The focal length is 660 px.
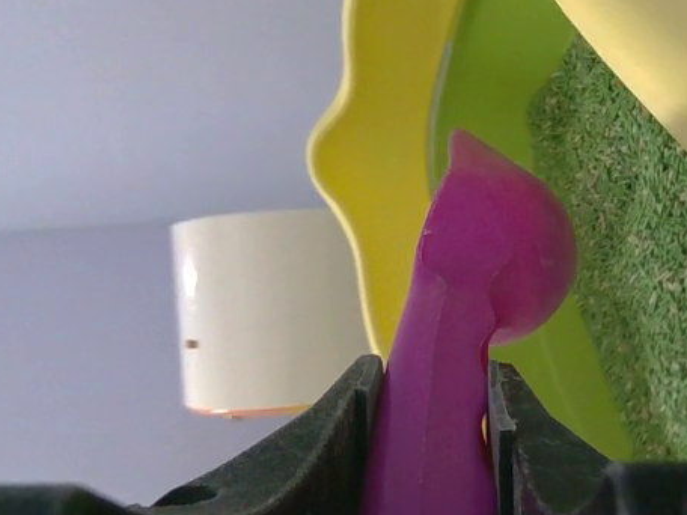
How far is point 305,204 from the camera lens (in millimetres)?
1011

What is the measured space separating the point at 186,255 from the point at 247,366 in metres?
0.114

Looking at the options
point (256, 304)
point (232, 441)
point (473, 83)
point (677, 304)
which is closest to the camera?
point (677, 304)

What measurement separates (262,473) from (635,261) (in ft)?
0.842

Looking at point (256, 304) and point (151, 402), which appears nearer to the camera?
point (256, 304)

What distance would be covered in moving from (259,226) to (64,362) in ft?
1.690

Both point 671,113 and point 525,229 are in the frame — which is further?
point 525,229

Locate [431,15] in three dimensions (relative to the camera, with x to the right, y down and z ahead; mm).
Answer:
(47, -126, 344)

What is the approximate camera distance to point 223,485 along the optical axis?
8.1 centimetres

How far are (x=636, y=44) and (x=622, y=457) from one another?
0.266 m

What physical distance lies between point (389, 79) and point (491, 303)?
0.740 feet

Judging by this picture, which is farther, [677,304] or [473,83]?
[473,83]

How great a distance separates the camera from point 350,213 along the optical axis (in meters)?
0.372

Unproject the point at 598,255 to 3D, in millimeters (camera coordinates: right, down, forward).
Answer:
(137, -2, 335)

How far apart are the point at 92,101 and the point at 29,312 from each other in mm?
411

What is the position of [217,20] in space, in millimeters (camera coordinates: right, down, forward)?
(-99, -193, 573)

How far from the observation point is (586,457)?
82 millimetres

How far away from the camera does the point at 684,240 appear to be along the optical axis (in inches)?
10.23

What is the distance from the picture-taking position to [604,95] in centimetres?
31.7

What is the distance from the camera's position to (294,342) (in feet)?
1.847

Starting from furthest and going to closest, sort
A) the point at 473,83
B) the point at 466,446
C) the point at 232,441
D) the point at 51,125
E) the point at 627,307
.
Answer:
the point at 232,441, the point at 51,125, the point at 473,83, the point at 627,307, the point at 466,446

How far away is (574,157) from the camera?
351 mm

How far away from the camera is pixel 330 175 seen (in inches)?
14.61
